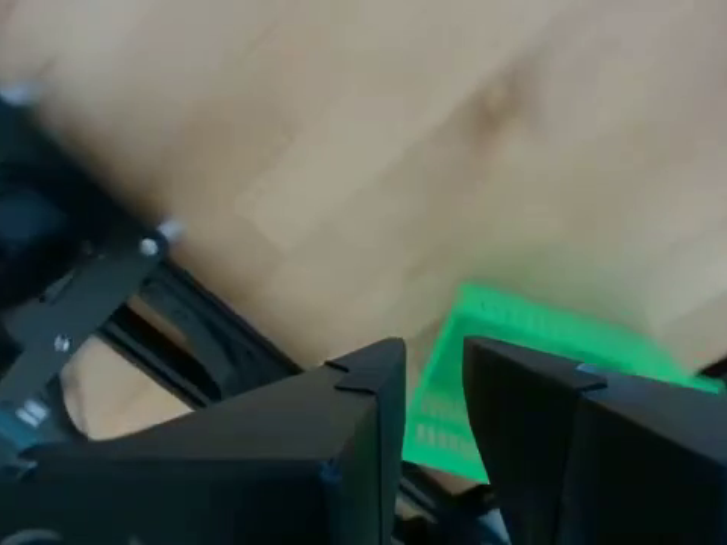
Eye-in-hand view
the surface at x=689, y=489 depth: 4.2 cm
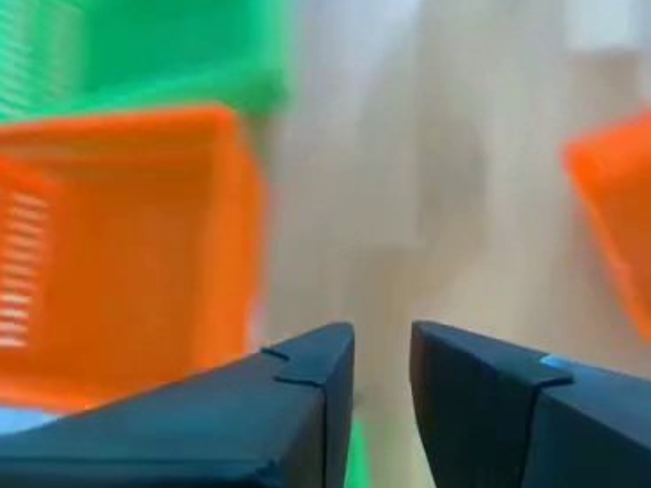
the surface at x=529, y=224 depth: 35.9 cm
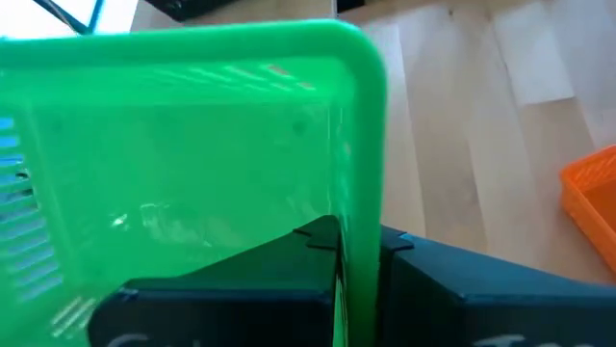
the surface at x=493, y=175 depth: 27.2 cm
